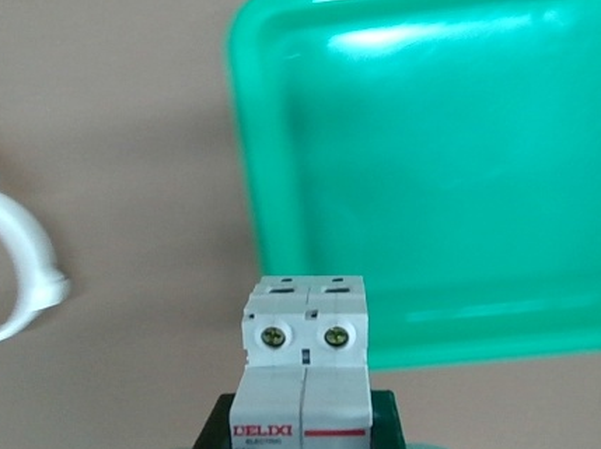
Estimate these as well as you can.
Need the farther of the breaker at x=304, y=402 and the tray at x=520, y=165 from the camera.
The tray.
Let me know the depth of point x=0, y=153.
About 402 millimetres.
Determine the distance from the tray at x=520, y=165 to the breaker at x=304, y=402.
About 284 millimetres.
I'd like the distance from the camera to point x=7, y=100.
About 390 millimetres.
Of the two, point x=69, y=105 and point x=259, y=379, which one is farther back?
Point x=69, y=105.
